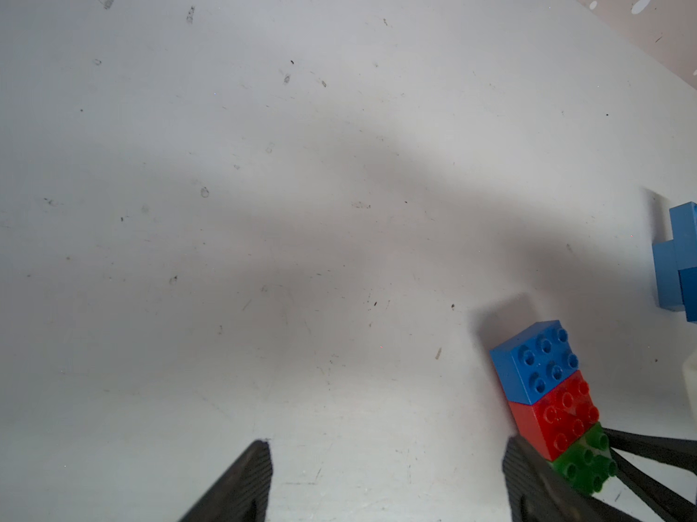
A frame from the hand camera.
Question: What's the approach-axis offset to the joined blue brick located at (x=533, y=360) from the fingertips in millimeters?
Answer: It's 94 millimetres.

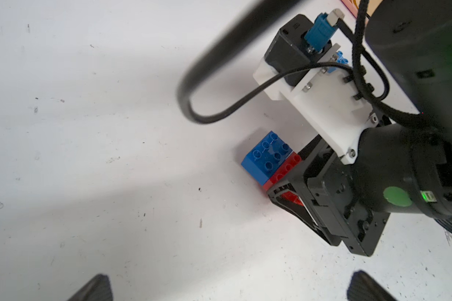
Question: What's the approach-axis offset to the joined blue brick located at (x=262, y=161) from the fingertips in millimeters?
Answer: It's 168 millimetres.

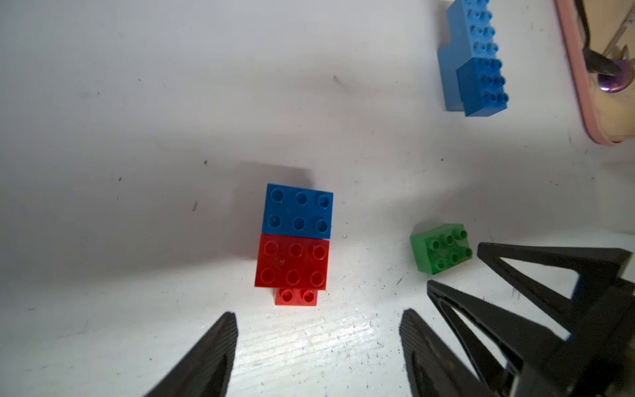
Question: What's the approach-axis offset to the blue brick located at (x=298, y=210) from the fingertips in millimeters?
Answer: It's 72 millimetres.

